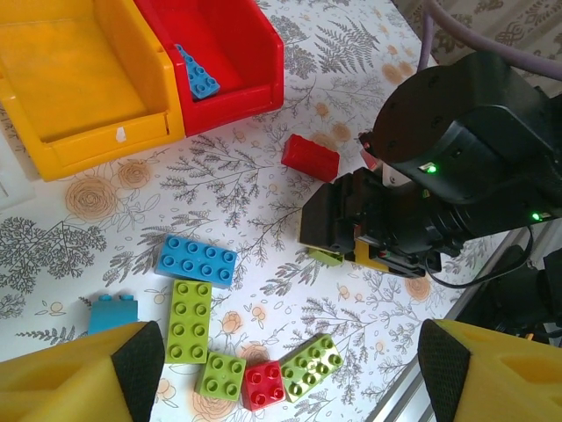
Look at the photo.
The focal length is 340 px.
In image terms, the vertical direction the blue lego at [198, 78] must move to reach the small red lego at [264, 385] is down.
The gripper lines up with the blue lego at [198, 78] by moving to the left.
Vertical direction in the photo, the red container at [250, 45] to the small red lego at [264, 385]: down.
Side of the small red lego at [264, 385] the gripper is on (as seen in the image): right
